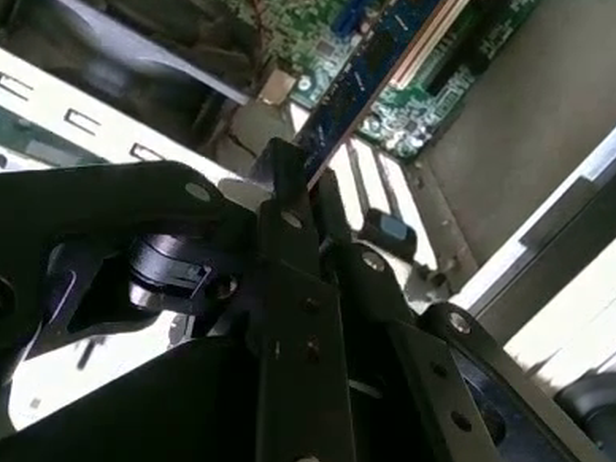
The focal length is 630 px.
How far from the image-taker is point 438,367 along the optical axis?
3.68 inches

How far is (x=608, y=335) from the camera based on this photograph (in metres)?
0.478

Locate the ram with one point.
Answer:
(394, 35)

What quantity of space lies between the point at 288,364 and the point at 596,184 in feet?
0.555

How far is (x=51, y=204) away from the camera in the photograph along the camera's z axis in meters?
0.087

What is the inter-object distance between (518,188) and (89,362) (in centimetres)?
33.5

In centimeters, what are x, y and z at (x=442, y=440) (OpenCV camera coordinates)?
(1.6, 2.5, 7.7)

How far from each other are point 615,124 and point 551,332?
0.259 meters

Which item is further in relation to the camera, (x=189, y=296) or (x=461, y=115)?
(x=461, y=115)

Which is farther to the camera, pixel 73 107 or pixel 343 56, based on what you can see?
pixel 343 56

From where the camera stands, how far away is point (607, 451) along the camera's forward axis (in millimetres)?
485

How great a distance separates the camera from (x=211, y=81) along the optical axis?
0.197m

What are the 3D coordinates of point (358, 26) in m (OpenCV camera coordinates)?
(0.026, -0.107, 0.327)

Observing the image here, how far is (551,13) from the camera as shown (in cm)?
31.7

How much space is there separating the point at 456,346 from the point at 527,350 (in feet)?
1.306

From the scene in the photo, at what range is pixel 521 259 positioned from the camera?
22.8 centimetres

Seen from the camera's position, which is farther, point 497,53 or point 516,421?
point 497,53

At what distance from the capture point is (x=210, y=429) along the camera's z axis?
0.074 metres
